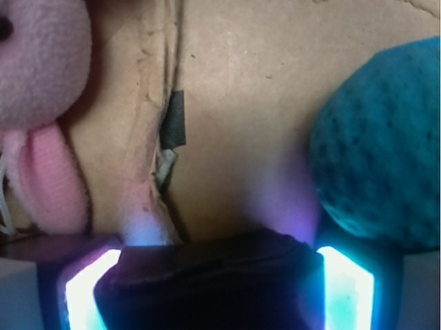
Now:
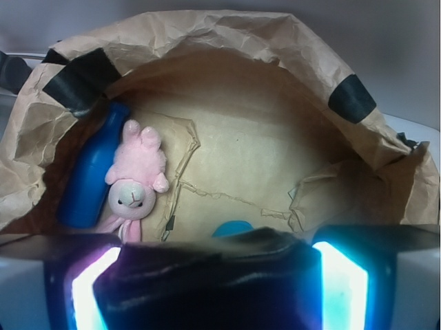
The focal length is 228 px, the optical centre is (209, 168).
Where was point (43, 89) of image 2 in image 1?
out of view
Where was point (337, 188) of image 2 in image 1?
out of view
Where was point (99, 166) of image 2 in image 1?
out of view
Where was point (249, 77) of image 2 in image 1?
out of view
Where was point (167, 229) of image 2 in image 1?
[165, 144]
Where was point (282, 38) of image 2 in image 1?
out of view
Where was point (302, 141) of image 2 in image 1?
out of view
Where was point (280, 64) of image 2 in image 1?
out of view
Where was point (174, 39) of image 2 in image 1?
out of view
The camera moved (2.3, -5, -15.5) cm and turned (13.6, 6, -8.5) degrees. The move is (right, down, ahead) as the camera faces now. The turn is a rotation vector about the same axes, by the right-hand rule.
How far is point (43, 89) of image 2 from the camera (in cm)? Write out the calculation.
Same point in image 1: out of view, so can't triangulate
Depth ≈ 11.2 cm
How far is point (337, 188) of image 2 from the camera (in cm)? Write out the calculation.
Same point in image 1: out of view, so can't triangulate
Depth ≈ 19.8 cm
